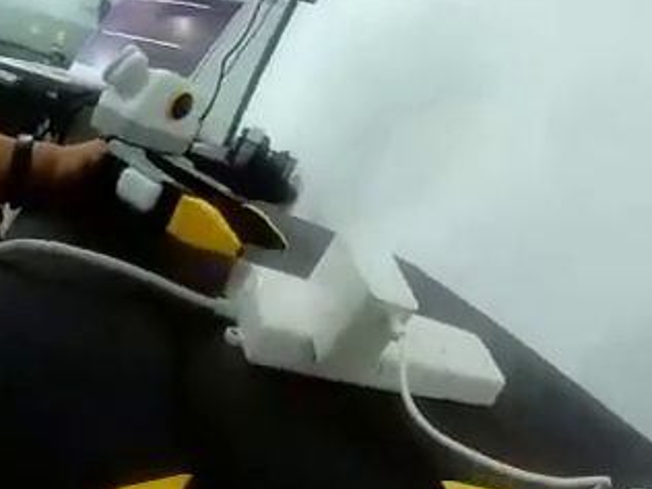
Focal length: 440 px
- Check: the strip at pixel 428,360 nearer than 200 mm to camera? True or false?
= false
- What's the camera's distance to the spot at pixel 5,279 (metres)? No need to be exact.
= 0.18
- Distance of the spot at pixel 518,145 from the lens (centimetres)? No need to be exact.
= 79
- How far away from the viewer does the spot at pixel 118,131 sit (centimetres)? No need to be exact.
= 29
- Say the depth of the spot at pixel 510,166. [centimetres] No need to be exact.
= 79
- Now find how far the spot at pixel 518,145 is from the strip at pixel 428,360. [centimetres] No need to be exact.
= 67
